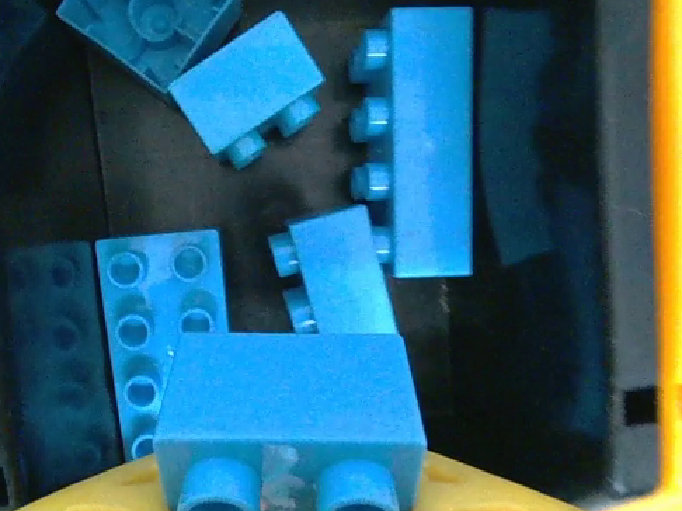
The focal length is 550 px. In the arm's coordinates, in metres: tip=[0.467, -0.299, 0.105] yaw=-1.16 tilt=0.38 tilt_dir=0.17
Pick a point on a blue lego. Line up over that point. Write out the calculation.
Blue lego: at (413, 63)
Spot straight below the gripper: (290, 481)
Gap right in the image: about 0.033 m
Gap up in the image: about 0.081 m
Image right, in the arm's axes = (cos(yaw), sin(yaw)) = (cos(-1.16), sin(-1.16)) = (0.399, -0.917)
Image up, in the arm's axes = (-sin(yaw), cos(yaw)) = (0.917, 0.399)
Move = gap right * image right + gap up * image up = 0.033 * (0.399, -0.917) + 0.081 * (0.917, 0.399) = (0.087, 0.002) m
Goal = tip + move = (0.467, -0.299) + (0.087, 0.002) = (0.554, -0.297) m
Length of the move = sqrt(0.087^2 + 0.002^2) = 0.087 m
Lined up before moving (within 0.02 m)? 0.087 >= 0.02, so no
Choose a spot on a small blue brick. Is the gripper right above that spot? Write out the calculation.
Small blue brick: at (291, 442)
Spot straight below the gripper: (290, 481)
Gap right in the image: about -0.003 m
Gap up in the image: about 0.019 m
Image right, in the arm's axes = (cos(yaw), sin(yaw)) = (cos(-1.16), sin(-1.16)) = (0.399, -0.917)
Image up, in the arm's axes = (-sin(yaw), cos(yaw)) = (0.917, 0.399)
Move = gap right * image right + gap up * image up = -0.003 * (0.399, -0.917) + 0.019 * (0.917, 0.399) = (0.016, 0.010) m
Goal = tip + move = (0.467, -0.299) + (0.016, 0.010) = (0.483, -0.289) m
Length of the move = sqrt(0.016^2 + 0.010^2) = 0.019 m
Lined up (within 0.02 m)? 0.019 < 0.02, so yes
